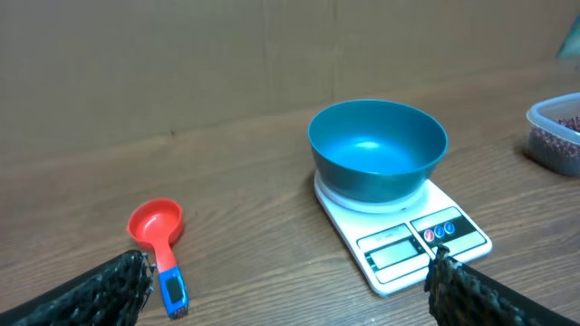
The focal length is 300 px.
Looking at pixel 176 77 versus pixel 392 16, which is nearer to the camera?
pixel 176 77

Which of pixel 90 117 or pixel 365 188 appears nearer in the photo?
pixel 365 188

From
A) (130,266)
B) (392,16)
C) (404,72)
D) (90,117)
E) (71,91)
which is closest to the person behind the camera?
(130,266)

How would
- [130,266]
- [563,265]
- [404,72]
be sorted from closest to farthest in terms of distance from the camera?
1. [130,266]
2. [563,265]
3. [404,72]

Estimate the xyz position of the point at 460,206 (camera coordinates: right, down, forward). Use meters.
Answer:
(0.228, 0.057, 0.393)

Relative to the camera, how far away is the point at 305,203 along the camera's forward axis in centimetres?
41.4

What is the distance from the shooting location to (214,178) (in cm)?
46.8

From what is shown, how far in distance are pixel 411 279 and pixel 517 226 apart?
0.174 metres

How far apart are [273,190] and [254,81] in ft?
0.836

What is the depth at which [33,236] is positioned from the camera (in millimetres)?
391

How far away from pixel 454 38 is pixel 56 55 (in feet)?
2.587

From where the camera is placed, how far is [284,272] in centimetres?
33.0

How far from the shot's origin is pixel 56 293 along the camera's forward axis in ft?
0.211

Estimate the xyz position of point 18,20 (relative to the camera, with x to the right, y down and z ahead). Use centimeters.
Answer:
(-39.6, -20.9, 42.5)

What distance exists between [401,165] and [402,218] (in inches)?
3.31

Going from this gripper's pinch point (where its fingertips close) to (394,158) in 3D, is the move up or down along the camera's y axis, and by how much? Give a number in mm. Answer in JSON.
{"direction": "up", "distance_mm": 42}

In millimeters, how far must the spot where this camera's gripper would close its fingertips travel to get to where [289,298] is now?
236

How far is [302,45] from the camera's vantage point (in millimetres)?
576

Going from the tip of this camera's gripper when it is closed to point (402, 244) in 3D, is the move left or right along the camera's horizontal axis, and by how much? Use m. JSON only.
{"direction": "right", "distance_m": 0.125}

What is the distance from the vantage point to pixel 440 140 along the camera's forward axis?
35.2 cm

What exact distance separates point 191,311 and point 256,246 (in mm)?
99

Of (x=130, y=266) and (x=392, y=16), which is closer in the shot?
(x=130, y=266)

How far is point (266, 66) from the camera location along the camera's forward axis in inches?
22.72

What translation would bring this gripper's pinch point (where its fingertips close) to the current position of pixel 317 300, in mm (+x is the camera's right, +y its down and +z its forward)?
(28, 107, 207)

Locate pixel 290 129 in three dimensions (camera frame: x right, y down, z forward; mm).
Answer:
(-1, -68, 577)

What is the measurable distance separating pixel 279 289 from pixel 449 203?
23.4 centimetres

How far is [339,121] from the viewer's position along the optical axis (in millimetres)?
426
